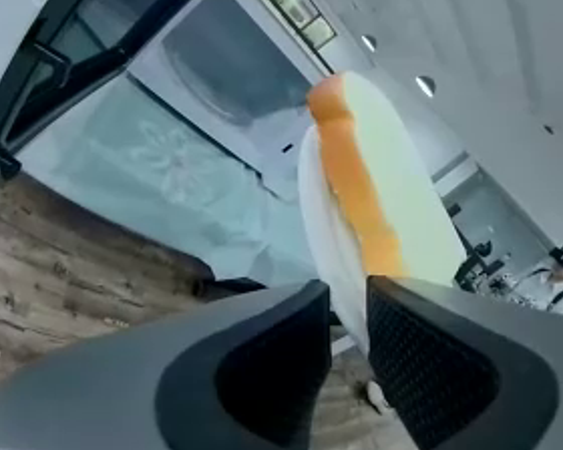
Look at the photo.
sensor-to-boxy white microwave near column 188, row 61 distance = 51.0cm
viewer distance to point column 523, row 318 = 6.3cm
point column 214, row 39-point column 344, row 388 closer to camera = Point column 214, row 39
point column 115, row 197 distance from viewpoint = 40.0cm
point column 262, row 27 camera depth = 41.1cm
